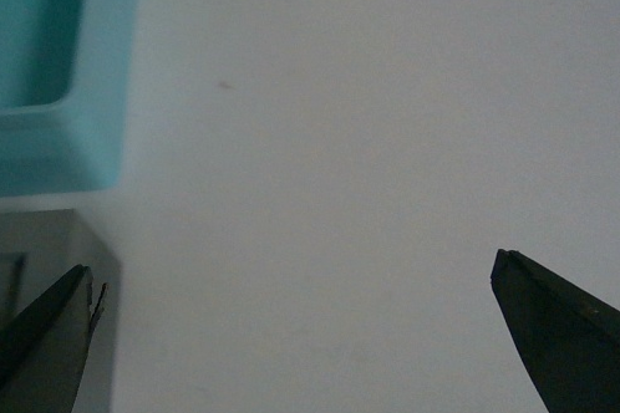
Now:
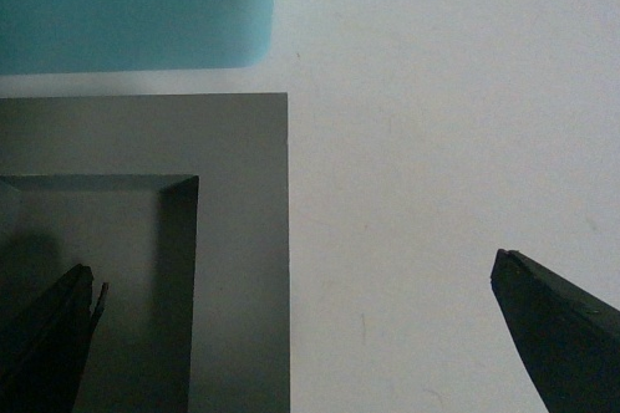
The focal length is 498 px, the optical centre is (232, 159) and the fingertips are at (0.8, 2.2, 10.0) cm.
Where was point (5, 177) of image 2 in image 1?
out of view
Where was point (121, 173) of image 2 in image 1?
out of view
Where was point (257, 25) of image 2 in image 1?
[98, 166]
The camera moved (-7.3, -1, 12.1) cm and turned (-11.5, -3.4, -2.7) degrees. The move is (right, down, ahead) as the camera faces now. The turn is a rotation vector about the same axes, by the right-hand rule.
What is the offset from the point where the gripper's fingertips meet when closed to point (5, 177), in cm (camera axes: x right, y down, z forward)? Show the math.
Match in image 1: out of view, so can't triangulate
Depth ≈ 12.3 cm
Right of the camera = (x − centre x) × depth / focal length = (5 − 232) × 12.3 / 498 = -5.6 cm
Down from the camera = (y − centre y) × depth / focal length = (177 − 159) × 12.3 / 498 = 0.4 cm
From the fingertips = (right, down, depth) − fingertips = (-5.6, 0.4, 12.3) − (0.8, 2.2, 10.0) = (-6.4, -1.8, 2.3) cm
Between the fingers? no
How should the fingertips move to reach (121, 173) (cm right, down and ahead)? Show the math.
Match in image 1: out of view, so can't triangulate
Depth ≈ 11.9 cm
Right of the camera = (x − centre x) × depth / focal length = (121 − 232) × 11.9 / 498 = -2.7 cm
Down from the camera = (y − centre y) × depth / focal length = (173 − 159) × 11.9 / 498 = 0.3 cm
From the fingertips = (right, down, depth) − fingertips = (-2.7, 0.3, 11.9) − (0.8, 2.2, 10.0) = (-3.5, -1.9, 1.9) cm
Between the fingers? no
